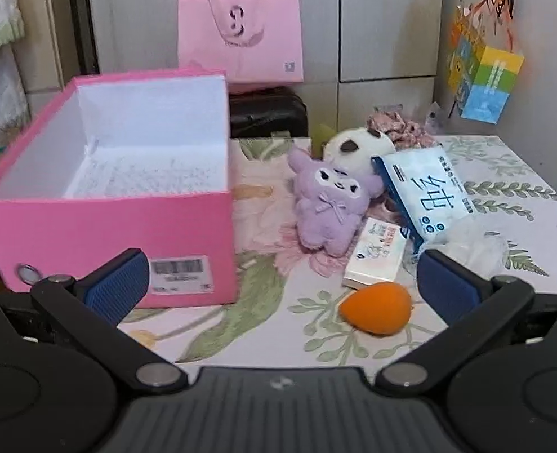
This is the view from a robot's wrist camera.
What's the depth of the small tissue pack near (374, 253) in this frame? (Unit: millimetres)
About 357 mm from the camera.
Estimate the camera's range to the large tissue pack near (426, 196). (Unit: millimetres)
Depth: 394 mm.
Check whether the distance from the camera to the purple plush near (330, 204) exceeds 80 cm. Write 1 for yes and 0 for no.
0
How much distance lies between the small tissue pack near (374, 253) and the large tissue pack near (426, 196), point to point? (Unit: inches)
Roughly 3.5 in in a straight line.
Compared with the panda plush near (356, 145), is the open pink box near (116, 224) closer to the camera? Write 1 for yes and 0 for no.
1
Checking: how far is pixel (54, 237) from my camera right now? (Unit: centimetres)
27.8 cm.
